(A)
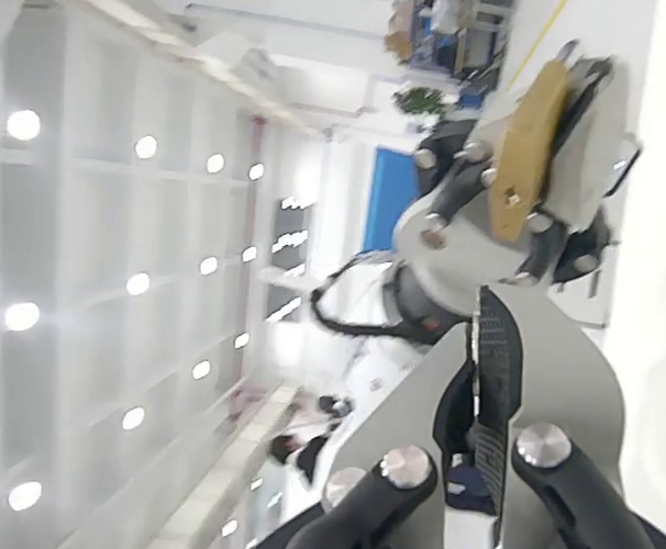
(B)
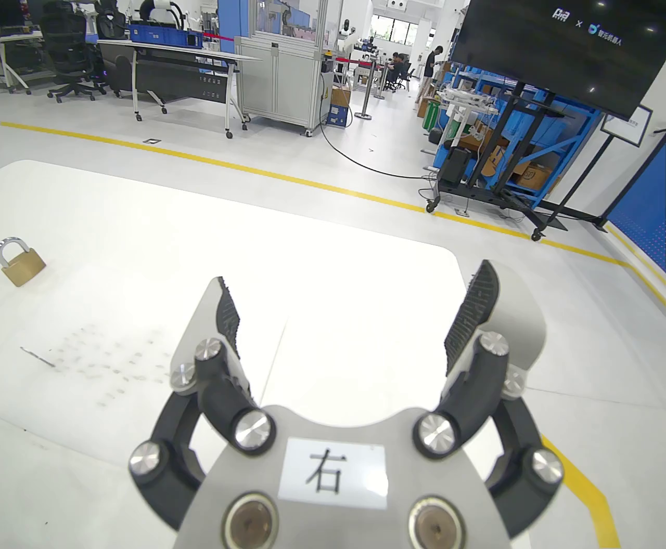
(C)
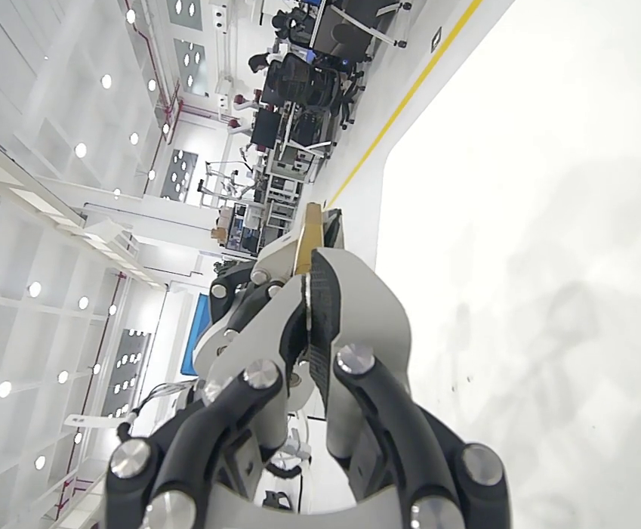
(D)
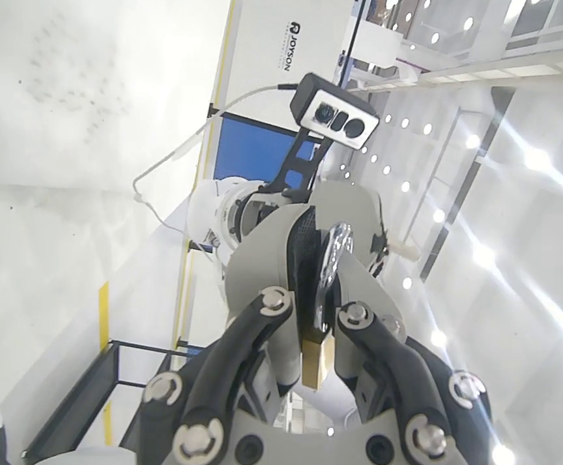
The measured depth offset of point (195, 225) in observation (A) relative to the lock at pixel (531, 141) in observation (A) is five hundred fifty-four centimetres.
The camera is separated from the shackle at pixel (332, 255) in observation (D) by eleven centimetres.
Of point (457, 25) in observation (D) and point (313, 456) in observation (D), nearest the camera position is point (313, 456) in observation (D).
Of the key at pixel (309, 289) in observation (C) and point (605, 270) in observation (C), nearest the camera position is the key at pixel (309, 289) in observation (C).
